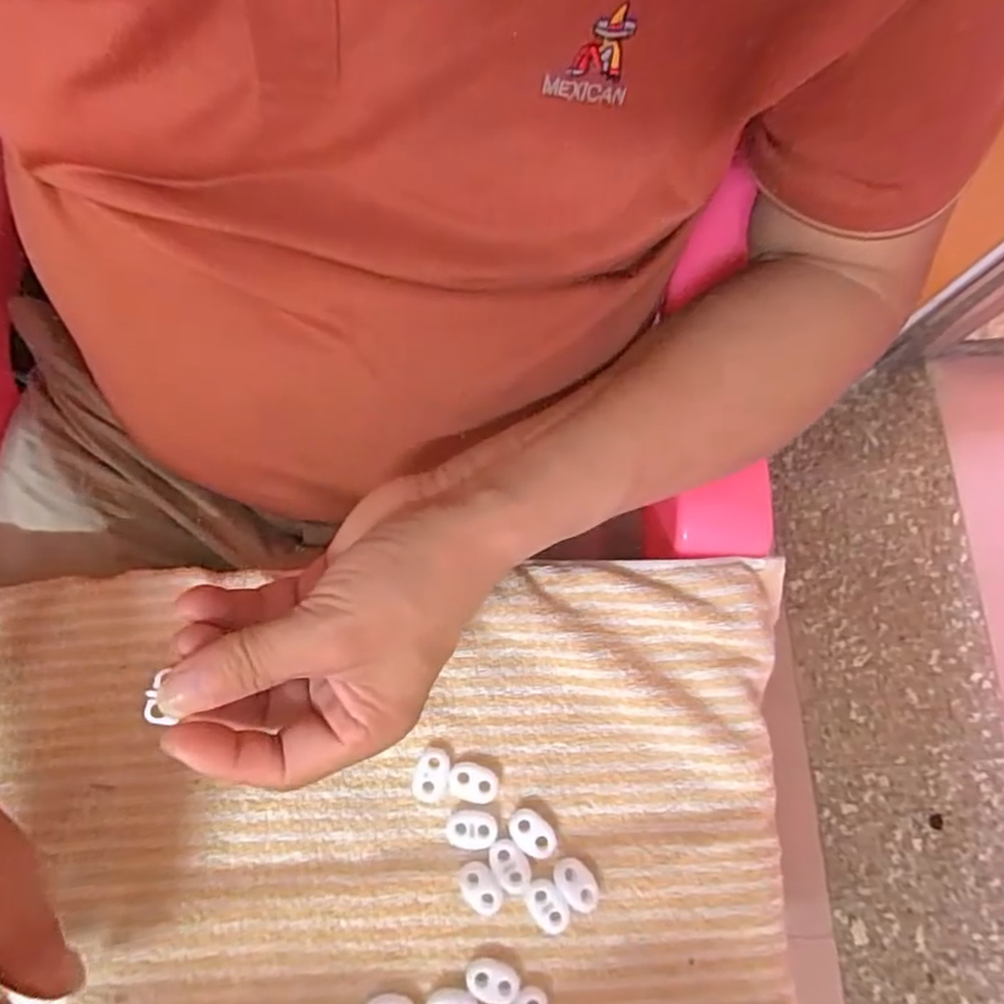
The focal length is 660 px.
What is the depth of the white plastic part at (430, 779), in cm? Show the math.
Edge pixels: (435, 747), (427, 803)
Physical span ≈ 2.6 cm
Span in pixels = √((435 − 427)² + (803 − 747)²) = 57 px
Distance from the camera = focal length × physical span ÷ span in pixels = 660 × 2.6 ÷ 57 = 30.1 cm
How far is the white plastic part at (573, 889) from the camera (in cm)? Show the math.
Edge pixels: (558, 860), (594, 909)
Physical span ≈ 2.7 cm
Span in pixels = √((594 − 558)² + (909 − 860)²) = 61 px
Distance from the camera = focal length × physical span ÷ span in pixels = 660 × 2.7 ÷ 61 = 29.2 cm
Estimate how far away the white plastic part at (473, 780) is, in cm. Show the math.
Edge pixels: (448, 783), (499, 783)
Physical span ≈ 2.3 cm
Span in pixels = 499 − 448 = 51 px
Distance from the camera = focal length × physical span ÷ span in pixels = 660 × 2.3 ÷ 51 = 29.8 cm
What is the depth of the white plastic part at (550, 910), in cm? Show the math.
Edge pixels: (531, 881), (564, 931)
Physical span ≈ 2.6 cm
Span in pixels = √((564 − 531)² + (931 − 881)²) = 60 px
Distance from the camera = focal length × physical span ÷ span in pixels = 660 × 2.6 ÷ 60 = 28.6 cm
